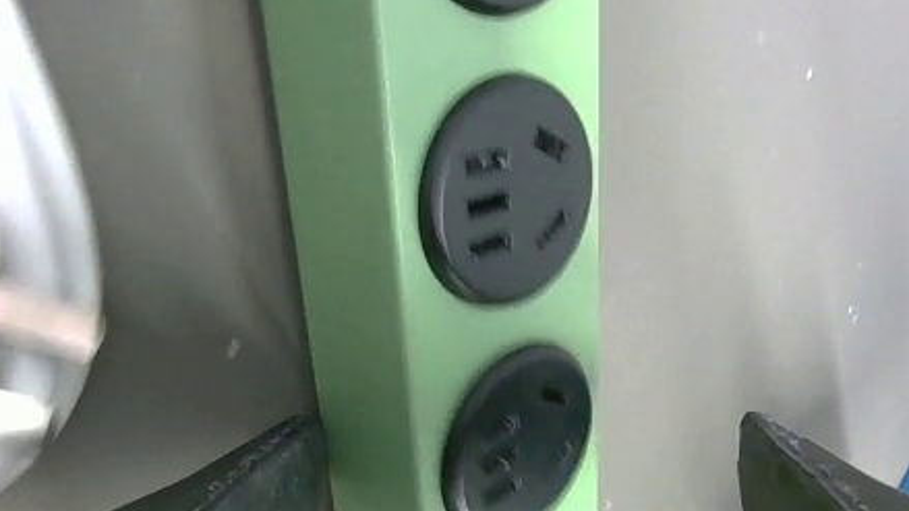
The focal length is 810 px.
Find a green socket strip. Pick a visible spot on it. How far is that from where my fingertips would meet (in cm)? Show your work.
Where the fingertips would meet: at (529, 434), depth ≈ 14.9 cm
Green socket strip: at (377, 50), depth ≈ 10.5 cm
Ahead = object depth − fingertip depth = 10.5 − 14.9 = -4.4 cm
Right of the fingertips ≈ -2.0 cm
Down from the fingertips ≈ -5.6 cm
Total distance = √(ahead² + right² + down²) = √((-4.4)² + (-2.0)² + (-5.6)²) = 7.4 cm
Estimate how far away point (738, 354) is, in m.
0.23
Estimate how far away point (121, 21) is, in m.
0.12
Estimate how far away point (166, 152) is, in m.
0.12
